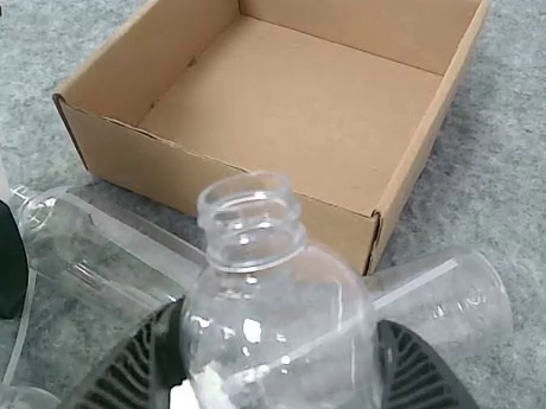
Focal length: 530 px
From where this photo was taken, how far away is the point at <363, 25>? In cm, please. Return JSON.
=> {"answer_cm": 33.1}
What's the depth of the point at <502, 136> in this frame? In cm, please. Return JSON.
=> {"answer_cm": 28.0}
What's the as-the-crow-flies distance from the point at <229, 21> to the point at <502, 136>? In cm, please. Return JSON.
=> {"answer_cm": 19.1}
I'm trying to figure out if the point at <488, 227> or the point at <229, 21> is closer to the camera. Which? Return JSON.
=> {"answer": "point at <488, 227>"}
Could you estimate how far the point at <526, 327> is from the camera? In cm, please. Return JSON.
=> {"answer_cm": 21.8}
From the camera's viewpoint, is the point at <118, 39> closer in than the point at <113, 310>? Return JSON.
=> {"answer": false}
